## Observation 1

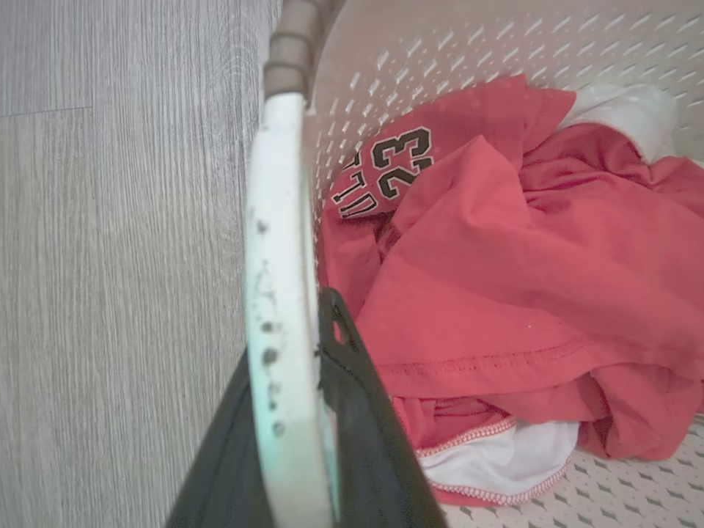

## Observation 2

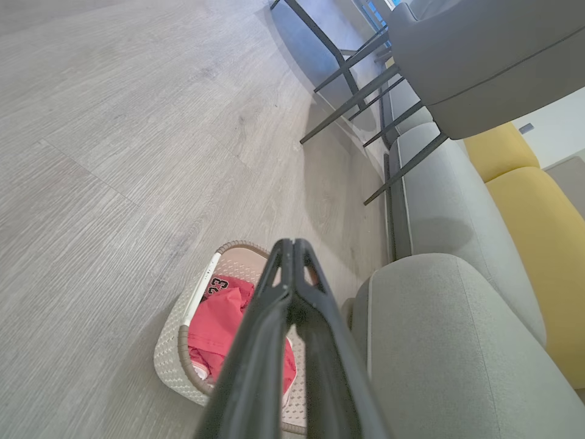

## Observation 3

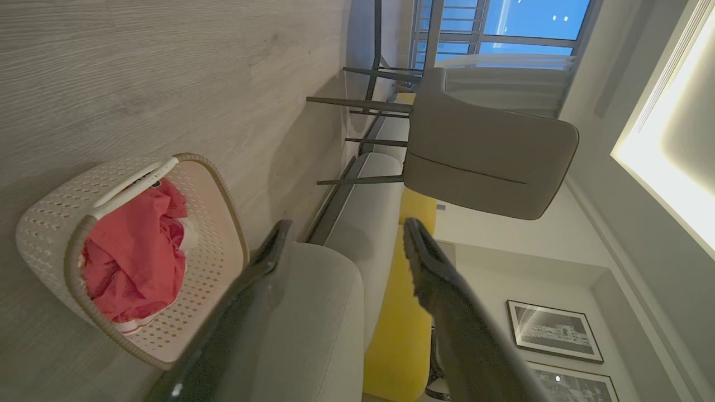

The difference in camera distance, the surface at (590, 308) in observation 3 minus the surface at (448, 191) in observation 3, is 112.8 centimetres.
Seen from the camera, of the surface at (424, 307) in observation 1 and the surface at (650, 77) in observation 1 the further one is the surface at (650, 77) in observation 1.
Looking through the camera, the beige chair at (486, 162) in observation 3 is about 93.4 centimetres away.
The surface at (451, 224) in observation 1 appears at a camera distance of 14.4 centimetres.
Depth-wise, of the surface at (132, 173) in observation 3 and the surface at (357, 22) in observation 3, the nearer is the surface at (132, 173) in observation 3.
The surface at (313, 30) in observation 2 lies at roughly 142.9 centimetres from the camera.
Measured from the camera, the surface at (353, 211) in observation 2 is 114.0 centimetres away.
